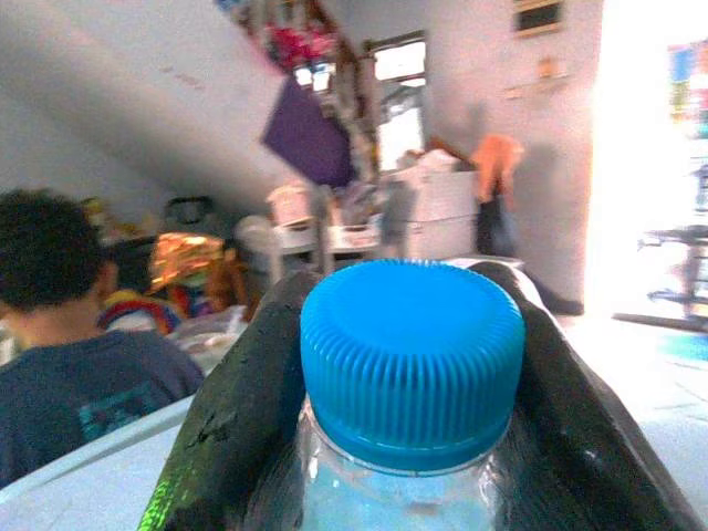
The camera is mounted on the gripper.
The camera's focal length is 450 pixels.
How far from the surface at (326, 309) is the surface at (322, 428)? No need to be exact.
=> Best guess: 2 centimetres.
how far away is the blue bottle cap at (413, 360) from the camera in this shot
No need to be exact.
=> I'd say 6 centimetres.
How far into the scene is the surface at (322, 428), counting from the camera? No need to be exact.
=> That's 6 centimetres.
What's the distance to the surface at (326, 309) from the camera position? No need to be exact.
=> Roughly 6 centimetres from the viewpoint.
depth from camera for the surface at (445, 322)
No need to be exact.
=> Roughly 6 centimetres from the viewpoint.
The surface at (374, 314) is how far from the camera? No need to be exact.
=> 6 centimetres.
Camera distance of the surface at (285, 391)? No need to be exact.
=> Maybe 6 centimetres.
